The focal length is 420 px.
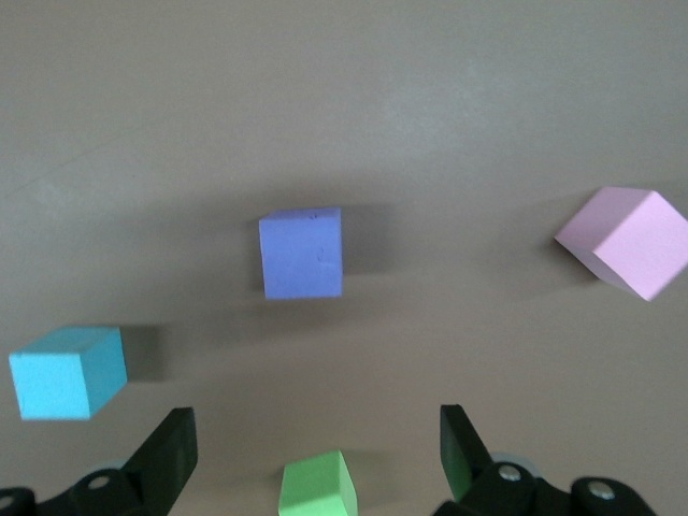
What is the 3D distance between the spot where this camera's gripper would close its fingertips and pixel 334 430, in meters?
0.271

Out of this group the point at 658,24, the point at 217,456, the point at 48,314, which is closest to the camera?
the point at 658,24

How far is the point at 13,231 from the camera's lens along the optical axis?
0.370 m

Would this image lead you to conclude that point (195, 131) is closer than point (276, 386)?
Yes

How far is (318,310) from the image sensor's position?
1.252 ft

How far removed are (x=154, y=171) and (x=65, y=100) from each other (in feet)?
0.296

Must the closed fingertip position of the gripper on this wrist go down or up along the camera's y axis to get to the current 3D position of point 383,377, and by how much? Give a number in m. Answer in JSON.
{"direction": "down", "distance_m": 0.053}

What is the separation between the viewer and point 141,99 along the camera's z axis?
1.116 ft

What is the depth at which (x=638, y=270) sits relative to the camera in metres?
0.307

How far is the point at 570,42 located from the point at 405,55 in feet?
0.424

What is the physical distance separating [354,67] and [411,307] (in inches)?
8.28

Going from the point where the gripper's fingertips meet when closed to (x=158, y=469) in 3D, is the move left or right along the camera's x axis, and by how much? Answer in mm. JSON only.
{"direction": "left", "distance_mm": 43}

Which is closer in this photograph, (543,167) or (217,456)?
(543,167)

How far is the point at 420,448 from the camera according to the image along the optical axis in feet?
1.362

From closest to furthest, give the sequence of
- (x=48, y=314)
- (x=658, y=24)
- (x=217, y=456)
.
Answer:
(x=658, y=24), (x=48, y=314), (x=217, y=456)

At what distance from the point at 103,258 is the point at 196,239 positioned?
8.9 cm

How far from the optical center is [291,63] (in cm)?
33.2

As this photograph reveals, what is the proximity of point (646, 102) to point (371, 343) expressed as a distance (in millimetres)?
305

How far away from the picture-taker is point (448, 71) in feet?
1.085

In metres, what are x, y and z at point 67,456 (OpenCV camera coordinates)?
(-0.289, 0.203, 0.426)

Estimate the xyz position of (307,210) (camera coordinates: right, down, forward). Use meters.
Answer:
(-0.033, -0.042, 0.352)

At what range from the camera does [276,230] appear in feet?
0.998

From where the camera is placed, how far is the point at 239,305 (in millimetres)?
382

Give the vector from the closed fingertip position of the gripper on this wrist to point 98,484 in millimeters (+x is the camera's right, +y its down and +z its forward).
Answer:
(-50, -5, -63)

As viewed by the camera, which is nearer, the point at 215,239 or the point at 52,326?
the point at 215,239

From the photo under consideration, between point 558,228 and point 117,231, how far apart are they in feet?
1.271

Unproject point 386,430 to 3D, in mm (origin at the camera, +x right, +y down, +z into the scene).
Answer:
(39, 169, 411)
